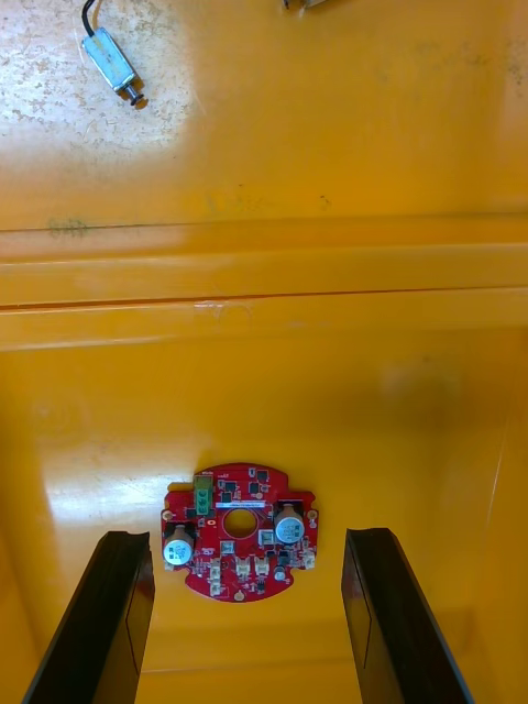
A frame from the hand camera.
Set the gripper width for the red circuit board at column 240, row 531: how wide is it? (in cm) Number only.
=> 9.1
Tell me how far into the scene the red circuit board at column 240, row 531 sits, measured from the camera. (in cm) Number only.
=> 25.3
